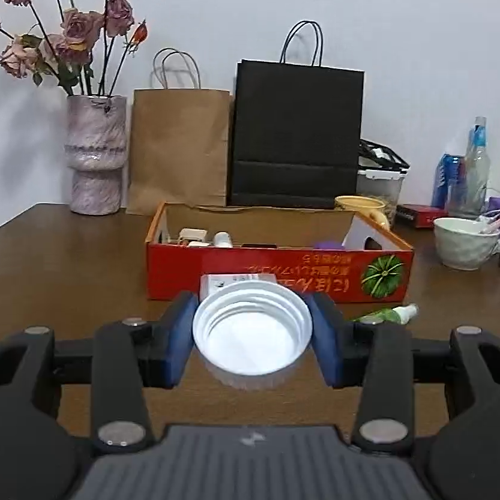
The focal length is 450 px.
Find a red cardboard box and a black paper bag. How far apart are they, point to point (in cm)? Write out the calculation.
Red cardboard box: pixel (281, 269), depth ≈ 51.8 cm
Black paper bag: pixel (298, 134), depth ≈ 87.5 cm
Gap across the image ≈ 21.1 cm
Depth gap = 87.5 - 51.8 = 35.7 cm
Distance = sqrt(gap across the image^2 + depth gap^2) = sqrt(21.1^2 + 35.7^2) = 41.5 cm
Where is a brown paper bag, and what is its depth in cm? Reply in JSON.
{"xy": [177, 149], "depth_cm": 90.2}
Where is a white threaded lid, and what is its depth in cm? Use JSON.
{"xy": [253, 335], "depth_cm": 13.9}
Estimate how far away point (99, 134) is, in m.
0.827
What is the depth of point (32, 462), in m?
0.048
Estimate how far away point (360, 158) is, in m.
0.916
